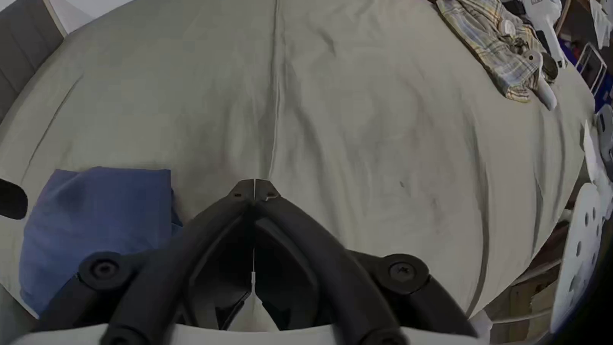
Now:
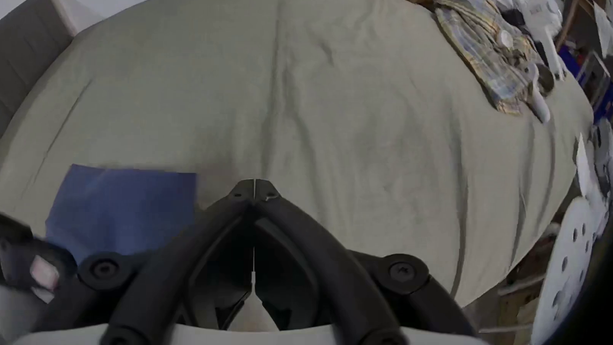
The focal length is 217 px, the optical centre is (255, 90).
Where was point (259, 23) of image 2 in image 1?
[255, 16]
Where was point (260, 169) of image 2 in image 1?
[260, 167]
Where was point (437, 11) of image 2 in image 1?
[438, 1]
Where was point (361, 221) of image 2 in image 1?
[376, 221]
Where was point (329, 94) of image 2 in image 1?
[332, 85]
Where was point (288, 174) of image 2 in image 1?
[292, 171]
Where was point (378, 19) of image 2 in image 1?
[379, 10]
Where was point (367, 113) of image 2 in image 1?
[374, 104]
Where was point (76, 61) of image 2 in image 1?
[67, 60]
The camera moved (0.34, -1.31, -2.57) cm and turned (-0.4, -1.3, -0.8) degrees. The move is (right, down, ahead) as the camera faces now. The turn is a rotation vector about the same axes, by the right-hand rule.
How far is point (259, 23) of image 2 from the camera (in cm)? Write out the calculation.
Match in image 1: (255, 16)
Lens distortion: small
Without the rotation = (255, 16) rotated by (0.4, 1.3, 0.8) degrees = (261, 14)
Parallax in y = 14 - 23 = -9 px, too small to triangulate
Depth by eye: about 48.7 cm
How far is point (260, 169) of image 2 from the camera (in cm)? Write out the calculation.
Match in image 1: (260, 167)
Lens distortion: small
Without the rotation = (260, 167) rotated by (0.4, 1.3, 0.8) degrees = (264, 165)
Parallax in x = 264 - 260 = 4 px, too small to triangulate
Depth by eye: about 23.8 cm
